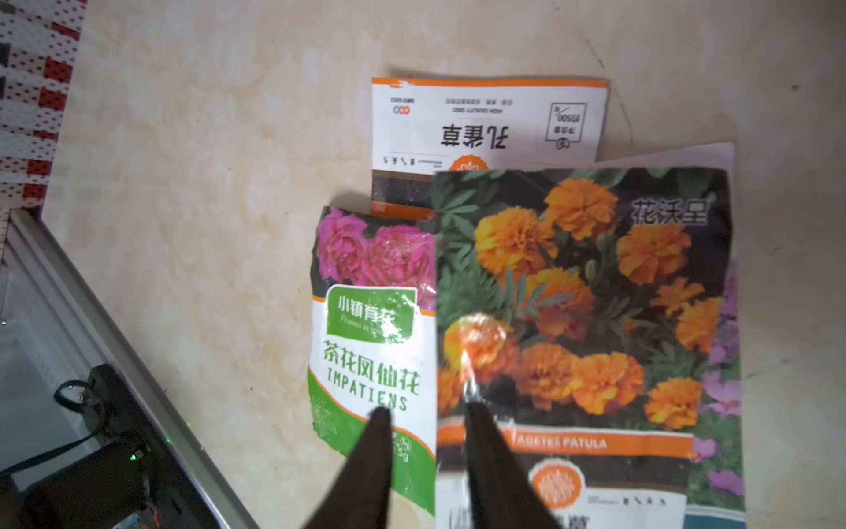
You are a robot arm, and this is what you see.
need to line the fingers up with the marigold packet at column 580, row 298, which way, left or right? right
Q: Based on the wrist camera image, which vertical direction must the end effector shift to point directly at the marigold packet at column 580, row 298? up
Is the marigold packet at column 580, row 298 still farther away than 0.93 inches along the line the tool tip is pointing? Reply YES or NO. YES
